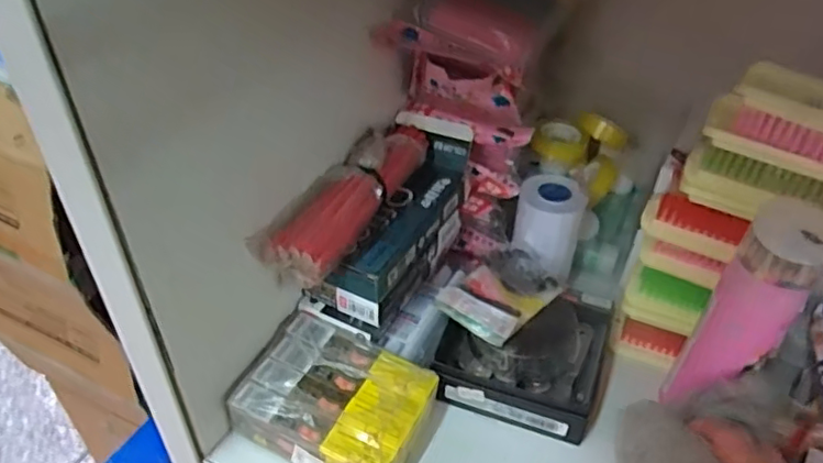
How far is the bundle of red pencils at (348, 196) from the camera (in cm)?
50.6
